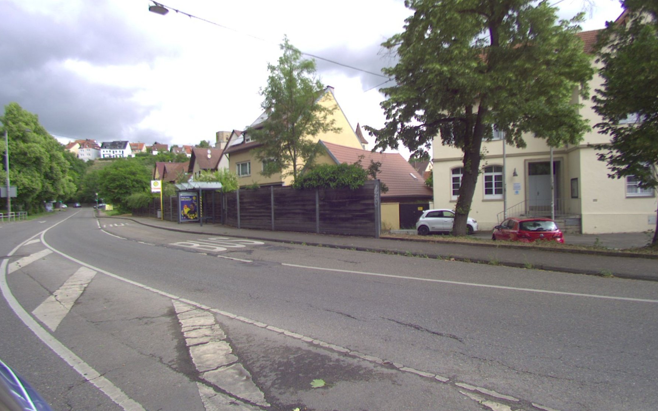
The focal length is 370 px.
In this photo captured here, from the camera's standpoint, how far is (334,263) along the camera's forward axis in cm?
936

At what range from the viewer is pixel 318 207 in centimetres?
1541

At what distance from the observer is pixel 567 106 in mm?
12857

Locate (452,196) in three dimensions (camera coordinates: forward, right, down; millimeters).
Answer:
(24890, 8159, -609)

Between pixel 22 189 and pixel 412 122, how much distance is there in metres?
52.5

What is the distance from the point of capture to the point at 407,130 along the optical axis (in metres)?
15.5

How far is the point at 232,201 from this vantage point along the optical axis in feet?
67.7

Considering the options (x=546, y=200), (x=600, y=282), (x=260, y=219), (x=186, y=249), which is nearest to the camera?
(x=600, y=282)

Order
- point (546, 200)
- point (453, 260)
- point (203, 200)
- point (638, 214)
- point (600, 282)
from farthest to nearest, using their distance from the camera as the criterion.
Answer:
1. point (203, 200)
2. point (546, 200)
3. point (638, 214)
4. point (453, 260)
5. point (600, 282)

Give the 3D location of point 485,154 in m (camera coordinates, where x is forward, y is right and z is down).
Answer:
(13.47, 5.59, -1.80)

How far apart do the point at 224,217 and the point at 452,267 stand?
1751cm

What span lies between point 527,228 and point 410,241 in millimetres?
4842

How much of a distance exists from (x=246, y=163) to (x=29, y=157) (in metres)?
32.2

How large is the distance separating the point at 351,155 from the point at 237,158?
13215 millimetres

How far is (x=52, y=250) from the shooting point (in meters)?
13.0

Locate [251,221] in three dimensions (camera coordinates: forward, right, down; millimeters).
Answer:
(18679, -3966, 809)

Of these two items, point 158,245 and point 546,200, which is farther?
point 546,200

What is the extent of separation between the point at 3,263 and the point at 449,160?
75.4ft

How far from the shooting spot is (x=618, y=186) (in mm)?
19731

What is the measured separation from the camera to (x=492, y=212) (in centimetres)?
2401

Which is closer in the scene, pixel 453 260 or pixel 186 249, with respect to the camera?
pixel 453 260

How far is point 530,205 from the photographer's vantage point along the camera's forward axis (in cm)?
2395

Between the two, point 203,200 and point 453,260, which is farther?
point 203,200
